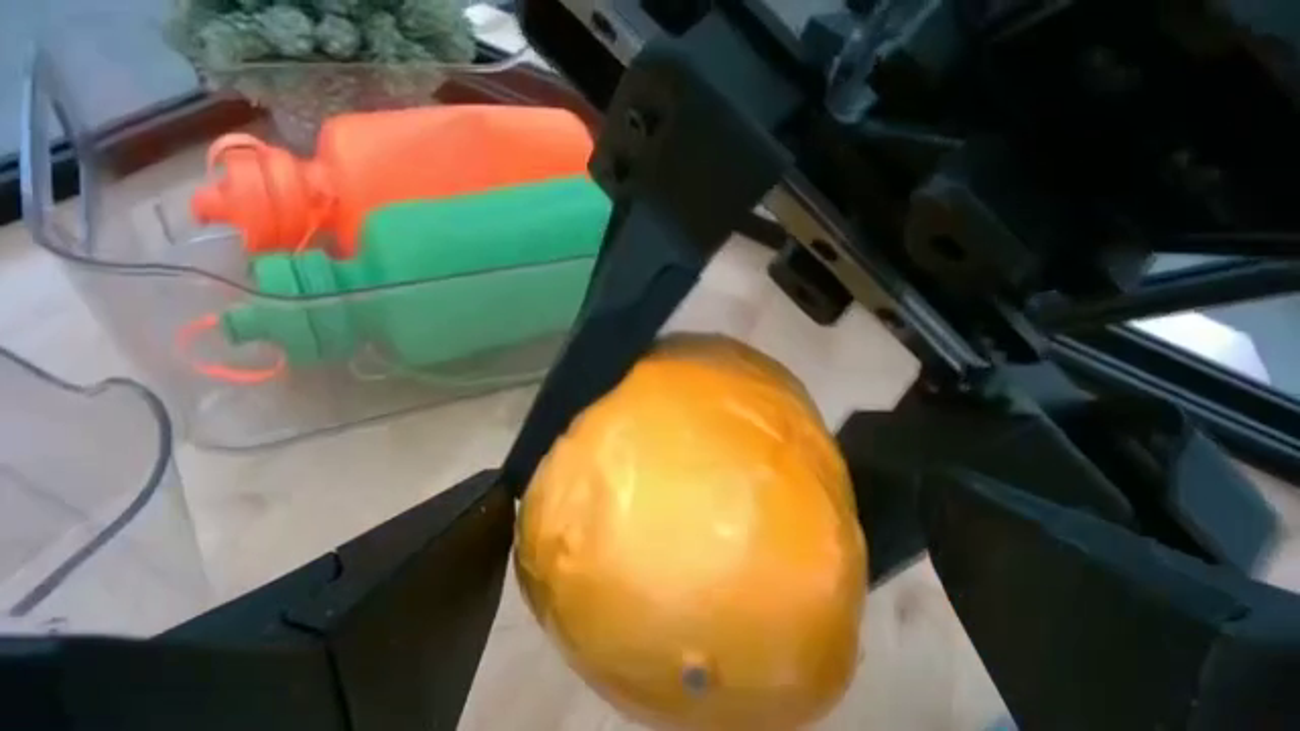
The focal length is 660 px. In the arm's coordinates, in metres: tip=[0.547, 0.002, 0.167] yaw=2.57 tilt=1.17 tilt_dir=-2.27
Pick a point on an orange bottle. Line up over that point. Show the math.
Orange bottle: at (407, 165)
Where the gripper would land: (716, 487)
Offset right in the image ~ -0.107 m
Offset up in the image ~ 0.220 m
Image right, in the arm's axes = (cos(yaw), sin(yaw)) = (cos(2.57), sin(2.57)) = (-0.841, 0.541)
Image up, in the arm's axes = (-sin(yaw), cos(yaw)) = (-0.541, -0.841)
Move = offset right * image right + offset up * image up = -0.107 * (-0.841, 0.541) + 0.220 * (-0.541, -0.841) = (-0.029, -0.243) m
Target = tip + move = (0.547, 0.002) + (-0.029, -0.243) = (0.518, -0.241) m
Distance to move = sqrt((-0.029)**2 + (-0.243)**2) = 0.245 m
Lined up before moving (within 0.02 m)? 0.245 >= 0.02, so no
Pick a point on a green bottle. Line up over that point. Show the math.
Green bottle: at (439, 256)
Where the gripper would land: (716, 487)
Offset right in the image ~ -0.078 m
Offset up in the image ~ 0.160 m
Image right, in the arm's axes = (cos(yaw), sin(yaw)) = (cos(2.57), sin(2.57)) = (-0.841, 0.541)
Image up, in the arm's axes = (-sin(yaw), cos(yaw)) = (-0.541, -0.841)
Move = offset right * image right + offset up * image up = -0.078 * (-0.841, 0.541) + 0.160 * (-0.541, -0.841) = (-0.021, -0.177) m
Target = tip + move = (0.547, 0.002) + (-0.021, -0.177) = (0.526, -0.175) m
Distance to move = sqrt((-0.021)**2 + (-0.177)**2) = 0.178 m
Lined up before moving (within 0.02 m)? 0.178 >= 0.02, so no
